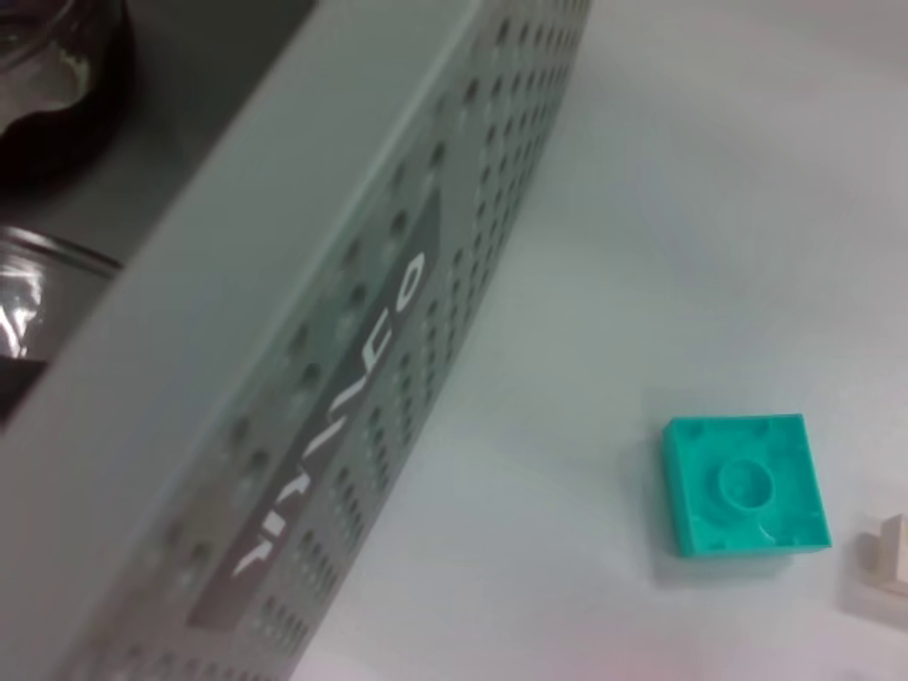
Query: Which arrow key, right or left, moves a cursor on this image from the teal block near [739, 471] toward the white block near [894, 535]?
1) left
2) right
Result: 2)
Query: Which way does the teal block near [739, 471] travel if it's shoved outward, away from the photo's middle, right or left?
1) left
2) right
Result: 2)
